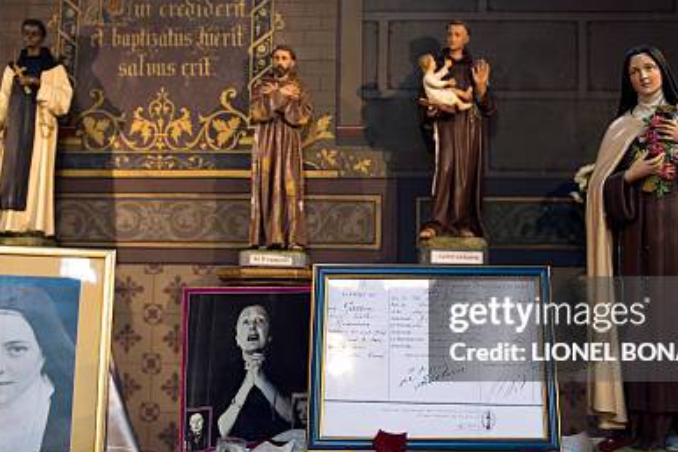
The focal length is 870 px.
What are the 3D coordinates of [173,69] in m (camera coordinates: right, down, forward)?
(-0.98, -0.92, 5.11)

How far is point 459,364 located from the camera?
10.2 feet

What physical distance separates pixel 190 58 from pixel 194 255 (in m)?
1.17

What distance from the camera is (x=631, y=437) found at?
132 inches

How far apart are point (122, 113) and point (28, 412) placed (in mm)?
2271

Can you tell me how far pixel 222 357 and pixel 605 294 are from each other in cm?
154

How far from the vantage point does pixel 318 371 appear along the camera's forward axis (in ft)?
10.2

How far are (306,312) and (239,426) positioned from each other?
0.52 meters

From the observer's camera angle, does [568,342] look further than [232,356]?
Yes

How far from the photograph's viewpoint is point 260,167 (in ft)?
15.2

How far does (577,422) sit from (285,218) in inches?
75.2

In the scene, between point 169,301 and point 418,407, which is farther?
point 169,301

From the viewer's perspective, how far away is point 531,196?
4.92 meters

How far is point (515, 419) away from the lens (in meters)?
3.04

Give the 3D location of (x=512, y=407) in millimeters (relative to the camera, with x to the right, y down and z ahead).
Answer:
(605, 633, 3058)

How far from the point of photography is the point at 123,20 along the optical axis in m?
5.15

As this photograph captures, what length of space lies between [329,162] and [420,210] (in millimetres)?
588

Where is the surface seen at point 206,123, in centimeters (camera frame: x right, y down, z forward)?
(-78, -60, 506)

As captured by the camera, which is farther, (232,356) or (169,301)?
(169,301)

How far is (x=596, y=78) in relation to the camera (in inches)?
198

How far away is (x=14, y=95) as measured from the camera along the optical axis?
4.72m
